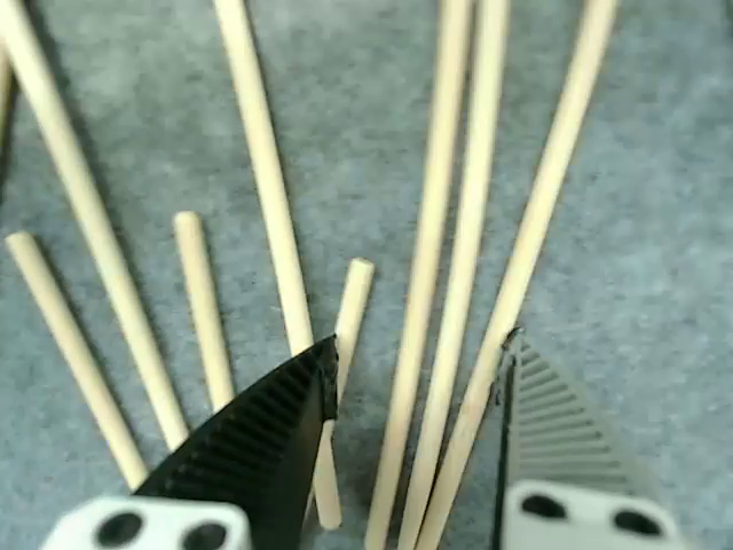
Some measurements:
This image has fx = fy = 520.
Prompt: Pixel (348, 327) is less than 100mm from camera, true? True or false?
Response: False.

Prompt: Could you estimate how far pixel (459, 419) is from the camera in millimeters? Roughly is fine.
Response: I'd say 134mm.

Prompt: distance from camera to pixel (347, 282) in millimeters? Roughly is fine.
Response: It's 123mm away.

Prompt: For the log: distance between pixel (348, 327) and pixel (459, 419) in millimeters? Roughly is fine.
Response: About 38mm, straight-line.

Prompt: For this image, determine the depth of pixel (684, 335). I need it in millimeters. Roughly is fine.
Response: I'd estimate 125mm.

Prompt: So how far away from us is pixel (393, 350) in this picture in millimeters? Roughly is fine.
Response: Estimated at 131mm.

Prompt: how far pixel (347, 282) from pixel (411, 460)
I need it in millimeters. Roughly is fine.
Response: My estimate is 55mm.

